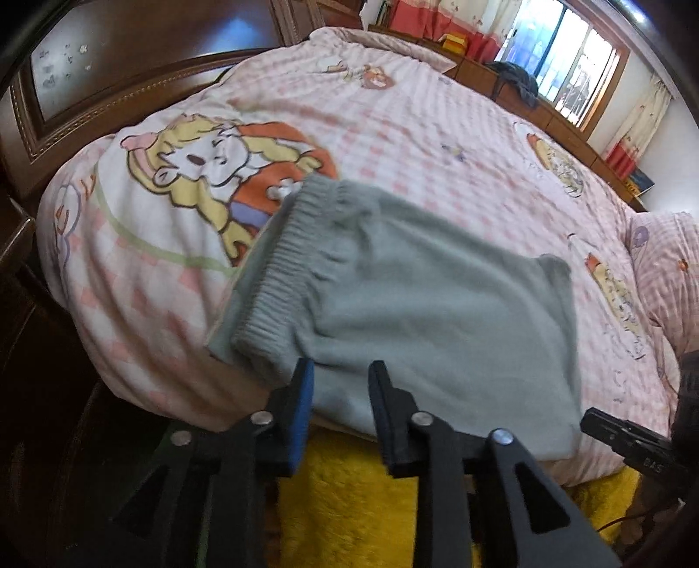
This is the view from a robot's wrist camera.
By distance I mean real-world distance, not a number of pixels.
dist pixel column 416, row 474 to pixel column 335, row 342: 89 mm.
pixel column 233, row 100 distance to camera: 282 mm.
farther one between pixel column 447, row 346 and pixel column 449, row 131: Pixel column 449, row 131.
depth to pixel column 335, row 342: 146 mm.
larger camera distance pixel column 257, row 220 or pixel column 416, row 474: Pixel column 257, row 220.
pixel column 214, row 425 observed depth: 199 mm.
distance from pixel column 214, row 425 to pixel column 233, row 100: 404 mm.
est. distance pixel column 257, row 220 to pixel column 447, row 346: 155 mm.
